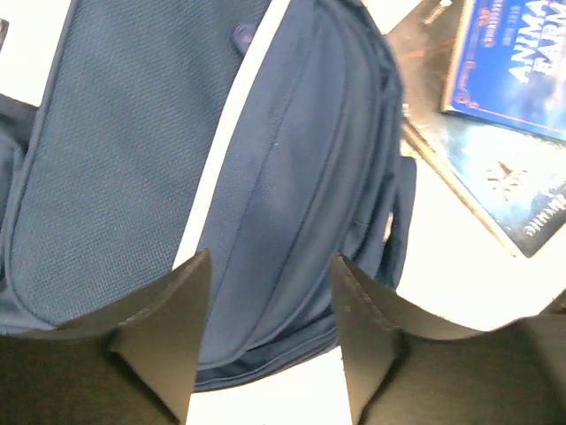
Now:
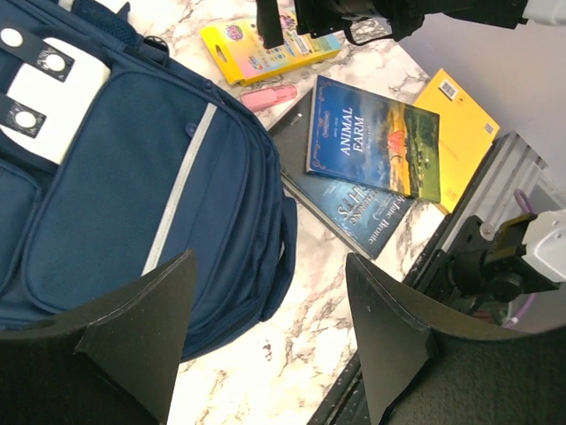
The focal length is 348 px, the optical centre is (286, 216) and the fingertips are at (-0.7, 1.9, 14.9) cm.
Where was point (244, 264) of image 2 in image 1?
[328, 265]
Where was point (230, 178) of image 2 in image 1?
[312, 131]
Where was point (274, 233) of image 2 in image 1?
[379, 224]
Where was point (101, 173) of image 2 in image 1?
[99, 124]
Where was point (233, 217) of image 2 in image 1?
[317, 197]
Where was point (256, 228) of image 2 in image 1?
[353, 217]
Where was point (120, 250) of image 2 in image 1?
[136, 244]
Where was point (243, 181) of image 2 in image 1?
[337, 136]
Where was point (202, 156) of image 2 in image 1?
[262, 89]
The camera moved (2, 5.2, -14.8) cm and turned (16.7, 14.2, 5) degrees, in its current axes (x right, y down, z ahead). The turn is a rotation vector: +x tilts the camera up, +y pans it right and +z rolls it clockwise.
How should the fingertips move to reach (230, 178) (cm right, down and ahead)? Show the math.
In image 1: (312, 131)
Lens distortion: small
Corrected for the turn = (312, 131) rotated by (-16.7, -14.2, -5) degrees = (222, 236)
Shift in y = 236 - 178 = 58 px
Pixels from centre = 236 - 216 = 20 px
Depth = (focal length * move down - pixels from centre * move ahead) / shift = (348 * 5.2 - 20 * (-14.8)) / 58 = (1809.6 - (-296)) / 58 = 2105.6 / 58 = 36.3 cm
Right of the camera = (x - centre x) * depth / focal length = (230 - 286) * 36.3 / 348 = -5.8 cm
Down from the camera = (y - centre y) * depth / focal length = (178 - 216) * 36.3 / 348 = -4.0 cm
From the fingertips = (right, down, depth) - fingertips = (-5.8, -4.0, 36.3) - (-0.7, 1.9, 14.9) = (-5.1, -5.9, 21.4) cm
If I closed now, would that point be between the fingertips? no
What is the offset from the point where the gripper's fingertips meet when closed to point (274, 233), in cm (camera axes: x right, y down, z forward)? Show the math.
In image 1: (379, 224)
Lens distortion: small
Corrected for the turn = (379, 224) rotated by (-16.7, -14.2, -5) degrees = (297, 323)
Shift in y = 323 - 233 = 90 px
Pixels from centre = 323 - 216 = 107 px
Depth = (focal length * move down - pixels from centre * move ahead) / shift = (348 * 5.2 - 107 * (-14.8)) / 90 = (1809.6 - (-1583.6)) / 90 = 3393.2 / 90 = 37.7 cm
Right of the camera = (x - centre x) * depth / focal length = (274 - 286) * 37.7 / 348 = -1.3 cm
Down from the camera = (y - centre y) * depth / focal length = (233 - 216) * 37.7 / 348 = 1.8 cm
From the fingertips = (right, down, depth) - fingertips = (-1.3, 1.8, 37.7) - (-0.7, 1.9, 14.9) = (-0.6, -0.1, 22.8) cm
If I closed now, would that point be between the fingertips? no
